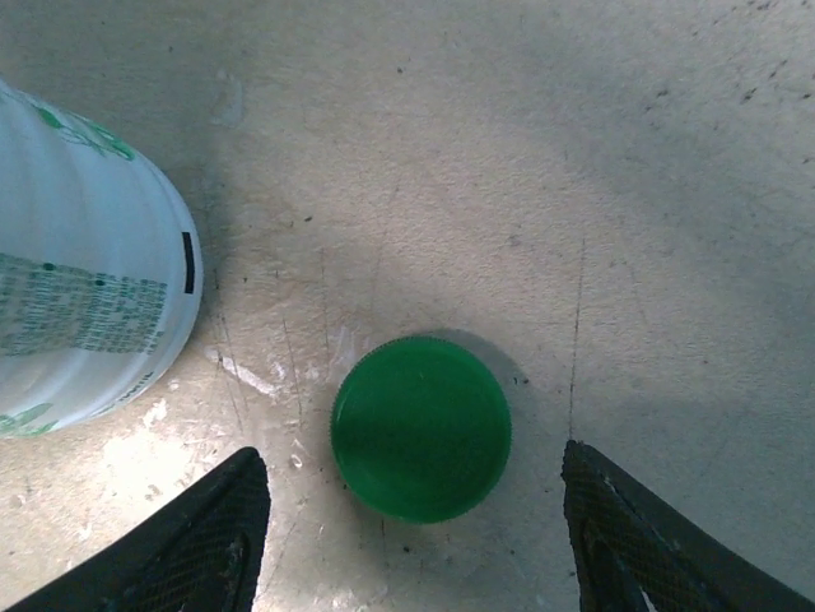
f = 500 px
**Question:** Which is further into the scene, the white bottle near <89, 281> or the dark green cap near <422, 427>? Use a full sentence.
**Answer:** Between the white bottle near <89, 281> and the dark green cap near <422, 427>, the greater distance from the camera belongs to the dark green cap.

**Question:** Can I get the width of the dark green cap near <422, 427>? Tell me briefly.
**Answer:** The dark green cap near <422, 427> is roughly 4.0 centimetres across.

